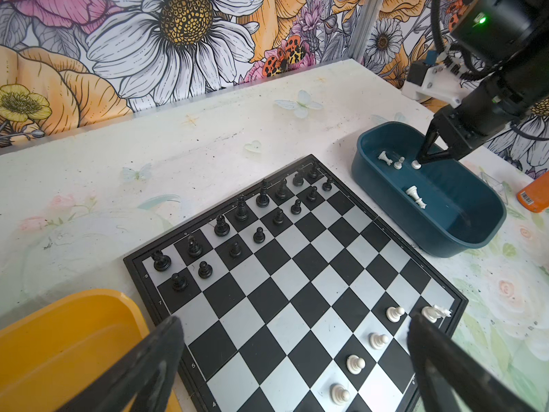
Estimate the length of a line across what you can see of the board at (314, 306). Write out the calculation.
Actual size ≈ 32.8 cm
Opposite edges: (182, 379), (416, 251)
Size in pixels = √((416 − 182)² + (379 − 251)²) = 267 px
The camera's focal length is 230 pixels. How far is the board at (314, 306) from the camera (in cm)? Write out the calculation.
Distance = focal length × actual size ÷ size in pixels = 230 × 32.8 ÷ 267 = 28.3 cm
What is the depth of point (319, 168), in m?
0.419
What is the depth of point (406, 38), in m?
0.697
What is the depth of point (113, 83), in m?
0.417
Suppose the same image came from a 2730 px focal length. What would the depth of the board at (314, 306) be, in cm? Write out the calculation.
Distance = focal length × actual size ÷ size in pixels = 2730 × 32.8 ÷ 267 = 335.4 cm
